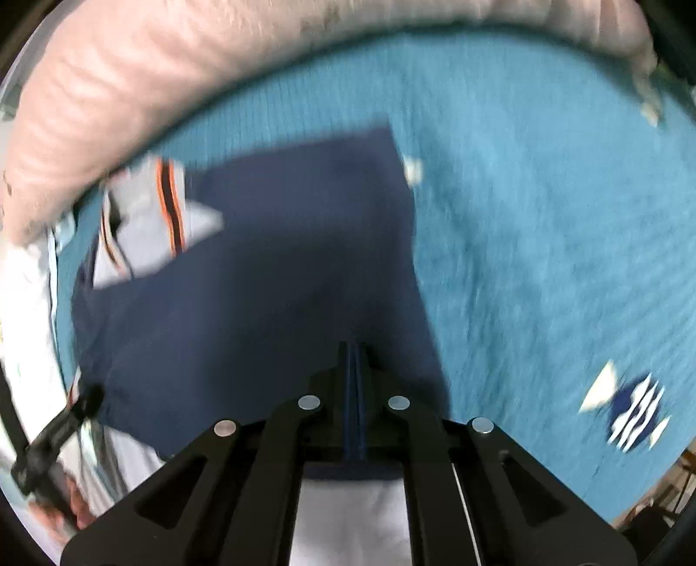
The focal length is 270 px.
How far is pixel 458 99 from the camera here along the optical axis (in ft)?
0.578

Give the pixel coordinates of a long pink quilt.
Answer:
(130, 87)

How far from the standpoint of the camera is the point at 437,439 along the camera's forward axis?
61mm

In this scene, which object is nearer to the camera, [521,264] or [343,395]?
[343,395]

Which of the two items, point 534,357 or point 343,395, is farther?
point 534,357

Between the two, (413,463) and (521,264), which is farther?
(521,264)

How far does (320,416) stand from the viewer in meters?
0.076

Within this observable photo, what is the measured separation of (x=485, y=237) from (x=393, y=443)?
147 millimetres

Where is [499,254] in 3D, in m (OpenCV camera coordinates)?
(0.101, -0.021, 0.159)

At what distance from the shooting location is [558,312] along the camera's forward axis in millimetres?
144

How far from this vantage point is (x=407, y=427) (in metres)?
0.069

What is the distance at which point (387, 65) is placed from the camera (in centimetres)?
19.1

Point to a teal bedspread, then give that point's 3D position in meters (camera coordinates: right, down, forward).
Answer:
(543, 227), at (0.140, -0.042, 0.152)

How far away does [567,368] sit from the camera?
137 mm

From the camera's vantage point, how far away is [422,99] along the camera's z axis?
0.182 m

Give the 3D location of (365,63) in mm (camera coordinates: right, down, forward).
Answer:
(17, -215, 195)

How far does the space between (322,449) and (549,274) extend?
0.177 m

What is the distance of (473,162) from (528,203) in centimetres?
5.1

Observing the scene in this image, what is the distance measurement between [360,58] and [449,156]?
0.145 meters
